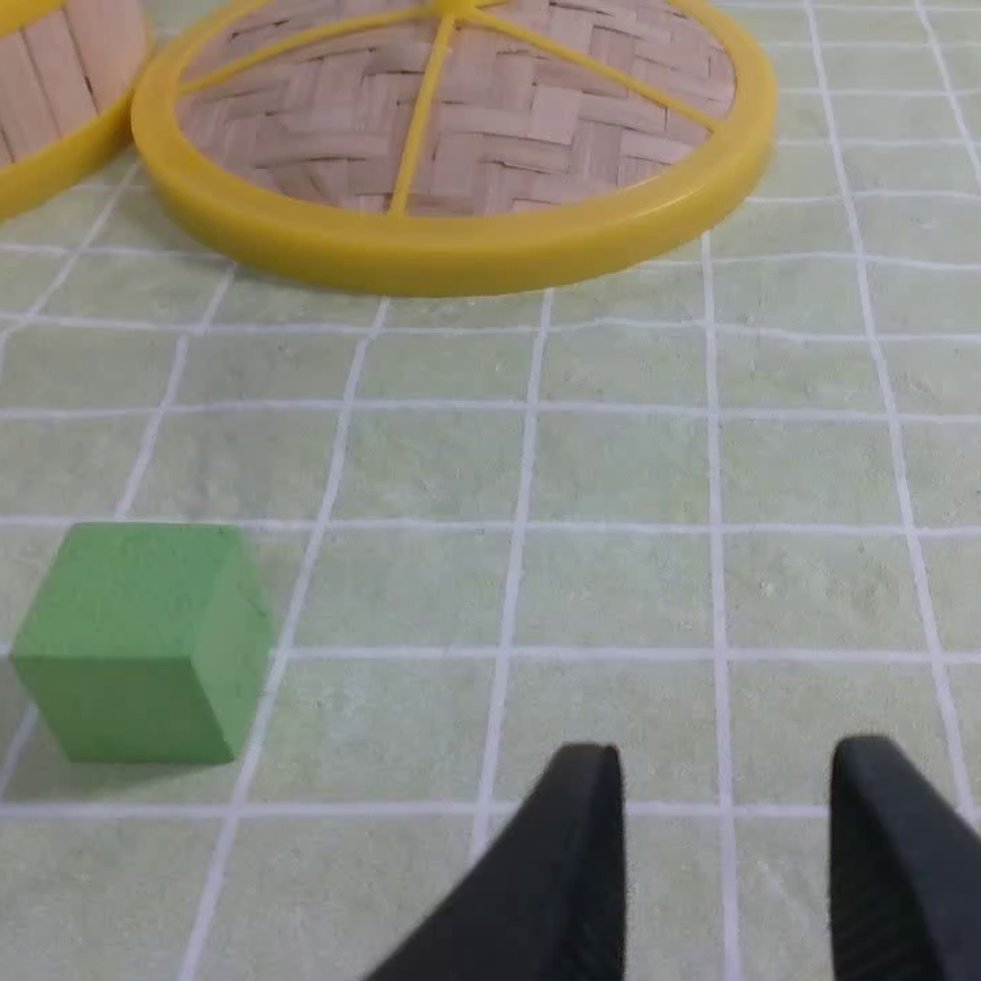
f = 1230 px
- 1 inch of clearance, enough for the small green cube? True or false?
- false
